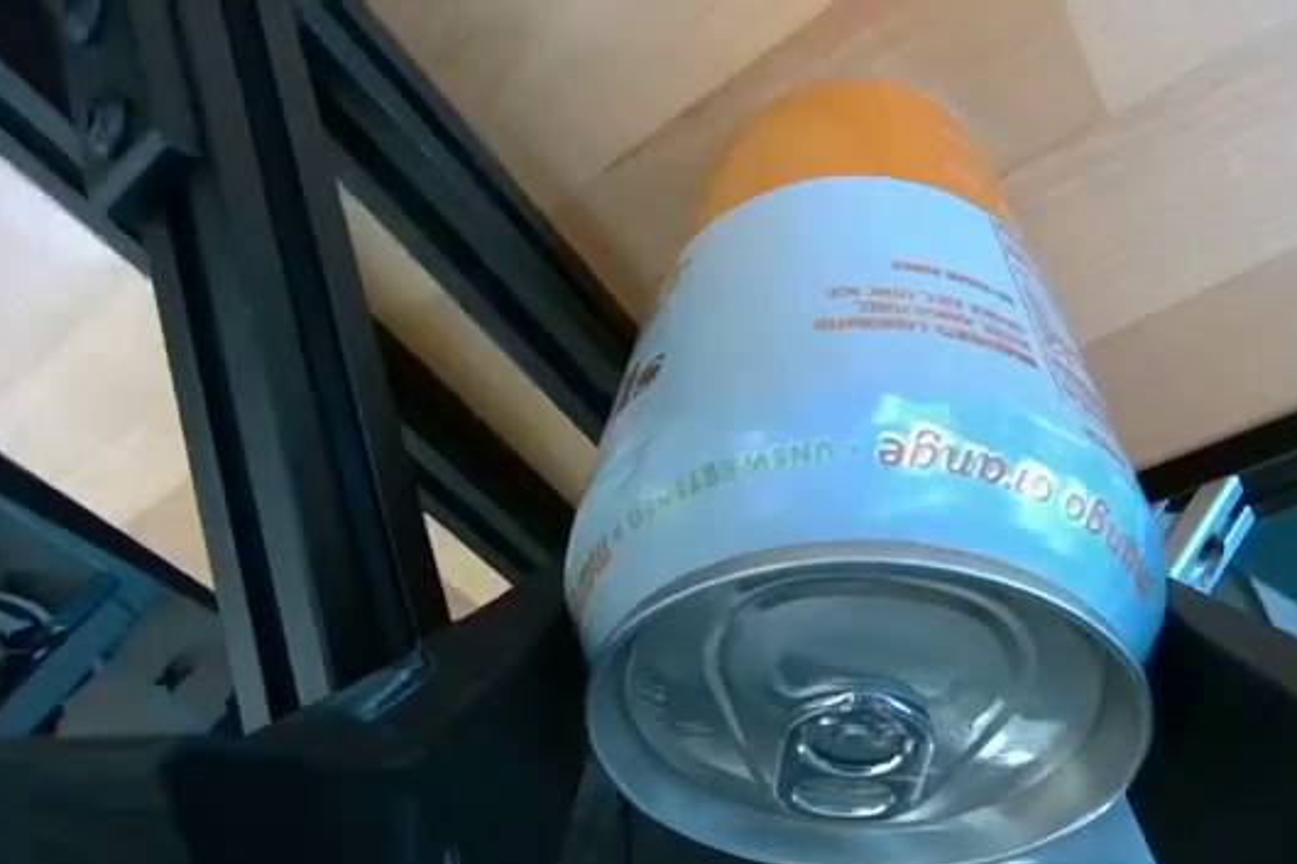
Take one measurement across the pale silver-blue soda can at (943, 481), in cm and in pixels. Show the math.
Actual size ≈ 5.6 cm
Opposite edges: (595, 475), (1138, 485)
Apparent size = sqrt((1138 - 595)^2 + (485 - 475)^2) = 543 px
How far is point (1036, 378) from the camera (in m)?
0.081
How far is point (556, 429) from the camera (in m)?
0.203
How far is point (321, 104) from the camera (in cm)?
14.0
